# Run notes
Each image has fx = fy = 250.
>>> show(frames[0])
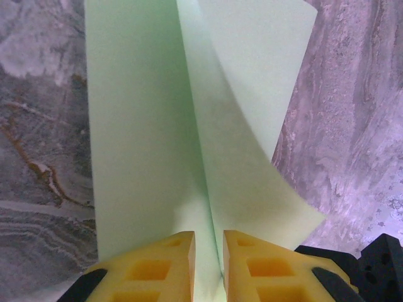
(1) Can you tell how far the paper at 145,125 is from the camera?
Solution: Approx. 76 mm.
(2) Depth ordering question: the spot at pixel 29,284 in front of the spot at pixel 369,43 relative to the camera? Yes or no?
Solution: Yes.
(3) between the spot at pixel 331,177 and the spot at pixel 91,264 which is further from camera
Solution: The spot at pixel 331,177.
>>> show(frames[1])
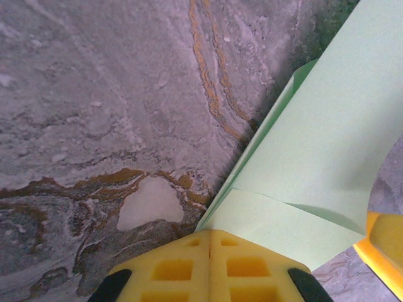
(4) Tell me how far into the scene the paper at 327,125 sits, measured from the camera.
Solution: Approx. 102 mm.
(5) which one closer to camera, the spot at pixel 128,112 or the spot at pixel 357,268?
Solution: The spot at pixel 128,112.
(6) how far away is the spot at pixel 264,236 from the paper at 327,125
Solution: Approx. 54 mm.
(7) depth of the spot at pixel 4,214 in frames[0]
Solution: Approx. 61 mm.
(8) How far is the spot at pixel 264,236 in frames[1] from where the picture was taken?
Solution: Approx. 106 mm.
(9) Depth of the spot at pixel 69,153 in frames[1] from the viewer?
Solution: Approx. 59 mm.
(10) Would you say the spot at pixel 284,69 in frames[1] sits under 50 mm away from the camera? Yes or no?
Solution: No.
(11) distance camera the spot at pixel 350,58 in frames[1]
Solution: Approx. 93 mm.
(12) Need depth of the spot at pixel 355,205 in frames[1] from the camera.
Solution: Approx. 133 mm.
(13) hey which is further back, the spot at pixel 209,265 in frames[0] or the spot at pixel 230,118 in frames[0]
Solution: The spot at pixel 209,265 in frames[0].
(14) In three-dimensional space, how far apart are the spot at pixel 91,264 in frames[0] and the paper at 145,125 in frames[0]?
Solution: Approx. 51 mm.
